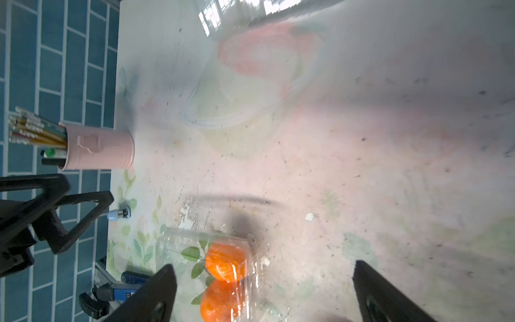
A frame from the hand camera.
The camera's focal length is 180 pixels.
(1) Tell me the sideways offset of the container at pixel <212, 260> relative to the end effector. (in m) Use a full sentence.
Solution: To line the gripper up with the container at pixel <212, 260>, it needs to move 0.064 metres to the left.
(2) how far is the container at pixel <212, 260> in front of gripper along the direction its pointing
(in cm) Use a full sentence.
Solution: Moving straight along its axis, the tool tip reaches the level of the container at pixel <212, 260> after 9.8 centimetres.
